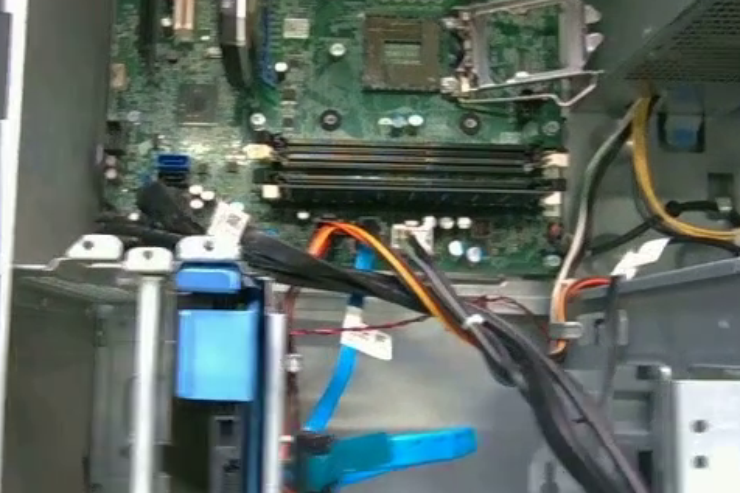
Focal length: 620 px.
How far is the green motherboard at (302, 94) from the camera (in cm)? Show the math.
Actual size ≈ 23.2 cm
Edges: (111, 91), (546, 100)
Apparent size = √((546 − 111)² + (100 − 91)²) = 435 px
Depth = focal length × actual size / apparent size = 620 × 23.2 / 435 = 33.1 cm
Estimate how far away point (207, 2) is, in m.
0.333
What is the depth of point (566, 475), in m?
0.274
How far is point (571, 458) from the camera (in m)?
0.215
